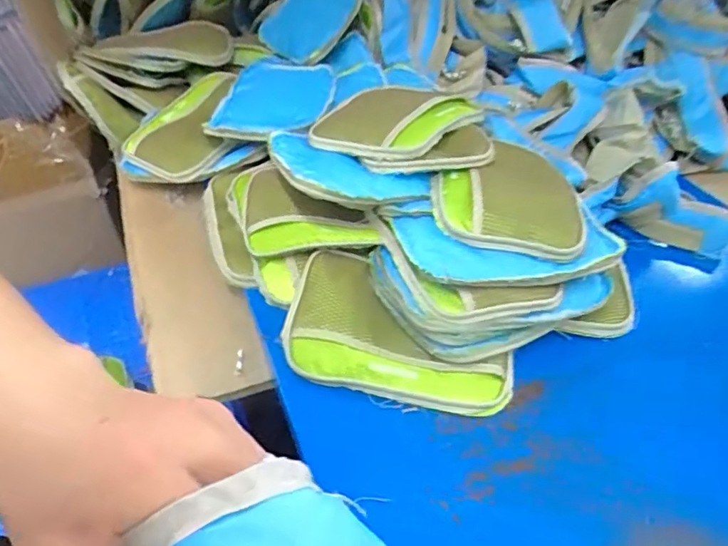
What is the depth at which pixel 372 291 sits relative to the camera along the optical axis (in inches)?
19.49

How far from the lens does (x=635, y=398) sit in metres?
0.46

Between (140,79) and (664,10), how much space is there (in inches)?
30.38

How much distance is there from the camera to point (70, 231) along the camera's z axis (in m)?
0.96

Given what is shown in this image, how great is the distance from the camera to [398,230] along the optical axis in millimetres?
485

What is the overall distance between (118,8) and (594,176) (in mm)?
702

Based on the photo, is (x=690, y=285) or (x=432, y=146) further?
(x=690, y=285)

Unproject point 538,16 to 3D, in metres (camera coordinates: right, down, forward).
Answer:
(0.250, -0.368, 0.790)

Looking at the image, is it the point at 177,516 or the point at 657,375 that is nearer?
the point at 177,516

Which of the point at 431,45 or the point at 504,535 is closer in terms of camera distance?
the point at 504,535

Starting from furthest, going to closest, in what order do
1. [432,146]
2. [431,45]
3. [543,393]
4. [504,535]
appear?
[431,45], [432,146], [543,393], [504,535]

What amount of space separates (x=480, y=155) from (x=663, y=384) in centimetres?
25.9

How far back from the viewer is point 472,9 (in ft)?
2.64

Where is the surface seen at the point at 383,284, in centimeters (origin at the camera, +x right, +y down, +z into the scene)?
(1.8, 1.0, 49.5)

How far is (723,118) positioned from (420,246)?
0.61 metres

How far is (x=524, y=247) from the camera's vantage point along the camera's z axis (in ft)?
1.54

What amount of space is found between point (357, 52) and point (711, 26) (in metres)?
0.57

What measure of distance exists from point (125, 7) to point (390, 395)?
716 millimetres

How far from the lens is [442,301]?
442 mm

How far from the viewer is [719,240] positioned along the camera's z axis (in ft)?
1.91

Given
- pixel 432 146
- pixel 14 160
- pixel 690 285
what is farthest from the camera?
pixel 14 160

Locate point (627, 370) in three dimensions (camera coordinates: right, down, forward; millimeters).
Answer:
(227, 84, 475)

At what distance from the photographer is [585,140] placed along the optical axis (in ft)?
2.19
